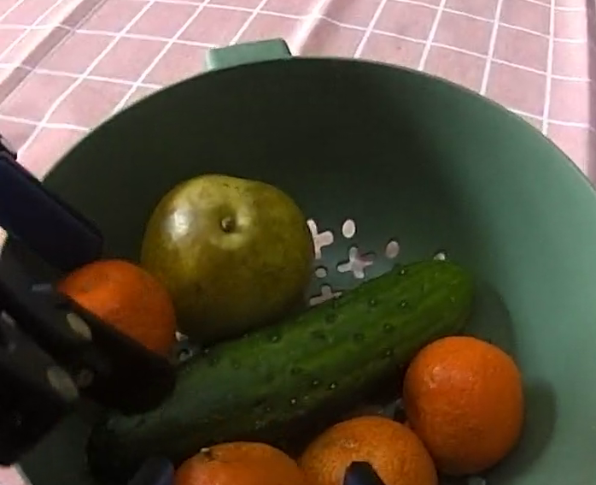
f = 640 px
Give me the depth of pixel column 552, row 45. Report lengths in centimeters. Approximately 38.8 centimeters.
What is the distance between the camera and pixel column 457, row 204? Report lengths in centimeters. Approximately 24.9 centimeters.
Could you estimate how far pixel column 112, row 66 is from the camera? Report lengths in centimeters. Approximately 37.6 centimeters.
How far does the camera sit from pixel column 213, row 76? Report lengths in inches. Approximately 9.2 inches.
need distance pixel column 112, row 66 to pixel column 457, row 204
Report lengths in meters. Approximately 0.237 meters.
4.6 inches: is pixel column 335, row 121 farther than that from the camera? Yes.
